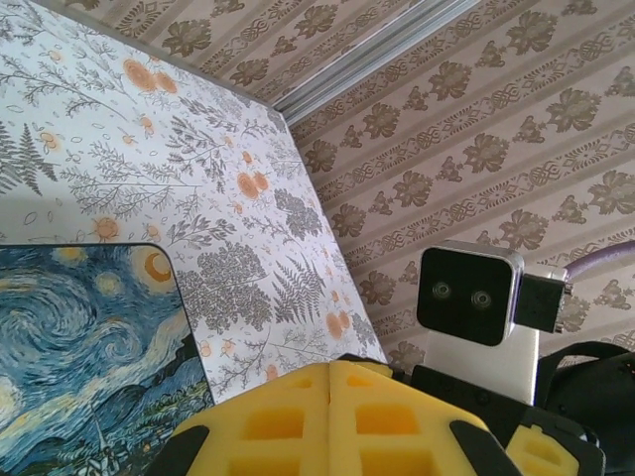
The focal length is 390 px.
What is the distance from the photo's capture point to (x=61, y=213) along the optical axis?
28.8cm

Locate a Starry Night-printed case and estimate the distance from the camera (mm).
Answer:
[80,338], 191 mm

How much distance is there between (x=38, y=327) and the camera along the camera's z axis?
0.177 meters

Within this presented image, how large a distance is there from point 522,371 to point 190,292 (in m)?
0.291

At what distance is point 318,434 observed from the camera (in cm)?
6.1

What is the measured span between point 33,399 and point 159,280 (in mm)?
94

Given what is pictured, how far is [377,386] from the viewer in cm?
7.7

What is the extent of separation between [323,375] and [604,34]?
2.356 feet

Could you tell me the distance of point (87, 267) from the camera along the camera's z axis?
8.21 inches

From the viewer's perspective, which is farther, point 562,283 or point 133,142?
point 133,142

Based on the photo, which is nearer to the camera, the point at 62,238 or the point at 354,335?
the point at 62,238

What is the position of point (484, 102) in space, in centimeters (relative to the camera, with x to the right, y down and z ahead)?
(27.2, -22.6, 63.8)

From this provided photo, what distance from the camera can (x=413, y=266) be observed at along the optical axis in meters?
0.702

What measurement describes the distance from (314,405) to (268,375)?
0.362 metres

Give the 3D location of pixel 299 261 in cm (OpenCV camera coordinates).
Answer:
(-3.2, 3.3, 56.6)

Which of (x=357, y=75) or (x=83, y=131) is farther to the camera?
(x=357, y=75)

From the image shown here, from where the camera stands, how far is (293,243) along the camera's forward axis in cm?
57.3

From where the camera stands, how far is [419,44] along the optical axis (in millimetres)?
679
